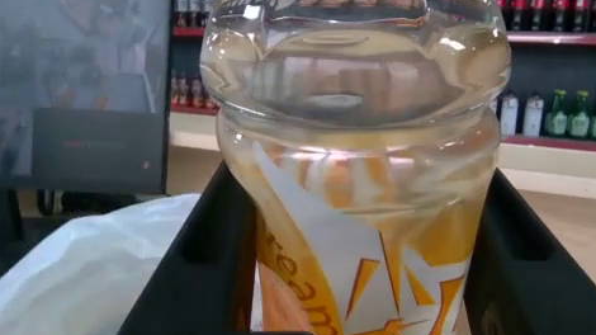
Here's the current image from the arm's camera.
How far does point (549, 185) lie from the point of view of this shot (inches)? Approx. 15.2 in.
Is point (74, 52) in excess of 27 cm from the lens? Yes.
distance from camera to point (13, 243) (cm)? Approx. 59.6 cm.
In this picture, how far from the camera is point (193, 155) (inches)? Approx. 22.9 in.
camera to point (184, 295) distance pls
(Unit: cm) Approx. 7.4 cm.
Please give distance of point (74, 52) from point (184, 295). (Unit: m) Approx. 0.542 m.
